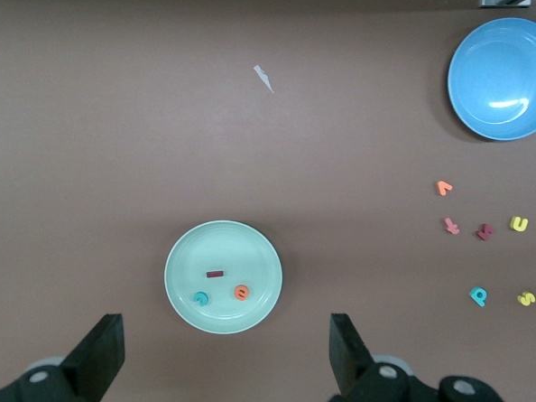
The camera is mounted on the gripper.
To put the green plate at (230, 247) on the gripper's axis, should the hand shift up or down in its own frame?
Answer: Down.
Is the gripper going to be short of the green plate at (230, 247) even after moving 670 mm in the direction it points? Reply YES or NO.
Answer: NO.
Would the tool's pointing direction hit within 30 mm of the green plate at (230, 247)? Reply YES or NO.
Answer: NO.
